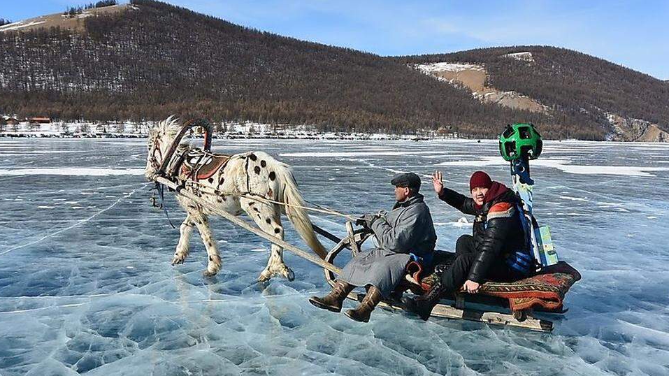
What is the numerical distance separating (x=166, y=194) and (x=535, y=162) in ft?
69.1

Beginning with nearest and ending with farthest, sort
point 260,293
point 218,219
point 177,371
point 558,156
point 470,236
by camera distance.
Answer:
point 177,371
point 470,236
point 260,293
point 218,219
point 558,156

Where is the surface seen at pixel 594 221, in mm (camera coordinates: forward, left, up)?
(9908, -4998, -652)

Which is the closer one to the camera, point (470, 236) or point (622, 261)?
point (470, 236)

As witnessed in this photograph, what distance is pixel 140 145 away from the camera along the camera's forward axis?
4764cm

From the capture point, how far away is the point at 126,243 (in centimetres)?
818

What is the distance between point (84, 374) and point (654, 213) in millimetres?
11048

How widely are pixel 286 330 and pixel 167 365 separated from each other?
3.63 feet

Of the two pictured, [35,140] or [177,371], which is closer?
[177,371]

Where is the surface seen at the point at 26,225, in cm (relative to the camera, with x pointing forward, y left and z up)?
(946, 539, -66)

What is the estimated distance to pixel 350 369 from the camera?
3.97 meters

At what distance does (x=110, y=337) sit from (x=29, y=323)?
90cm

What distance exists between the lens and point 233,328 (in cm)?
477

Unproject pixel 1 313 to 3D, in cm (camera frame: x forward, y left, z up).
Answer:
(517, 320, -121)

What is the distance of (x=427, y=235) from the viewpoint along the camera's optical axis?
15.3 feet

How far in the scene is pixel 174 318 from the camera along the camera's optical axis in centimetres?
503

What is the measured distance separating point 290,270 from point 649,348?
383 centimetres

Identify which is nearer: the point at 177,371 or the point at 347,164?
the point at 177,371

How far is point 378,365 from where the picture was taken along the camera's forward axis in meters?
4.02

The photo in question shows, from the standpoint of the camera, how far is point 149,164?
7192 mm

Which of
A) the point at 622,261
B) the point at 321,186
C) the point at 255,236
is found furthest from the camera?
the point at 321,186

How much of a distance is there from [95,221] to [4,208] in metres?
2.69

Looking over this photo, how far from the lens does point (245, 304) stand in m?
5.45
